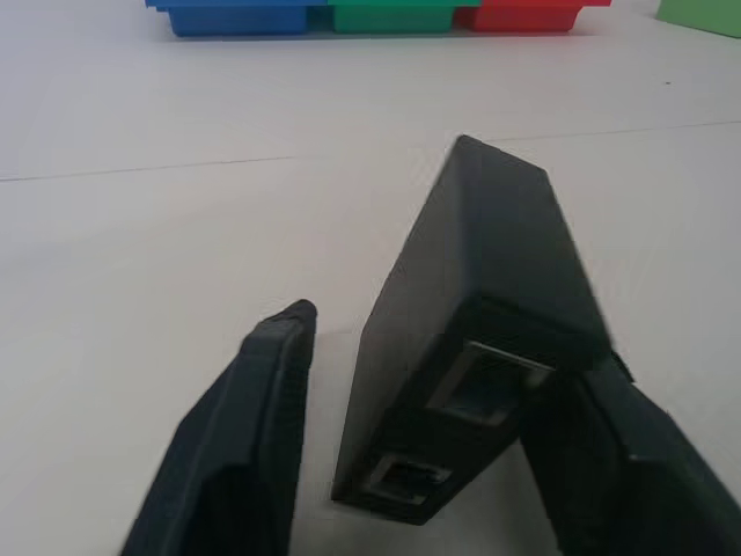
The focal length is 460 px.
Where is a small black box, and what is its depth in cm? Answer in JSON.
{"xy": [484, 315], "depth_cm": 5.7}
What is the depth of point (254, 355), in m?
0.070
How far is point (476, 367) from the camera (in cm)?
6.3
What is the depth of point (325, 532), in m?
0.083
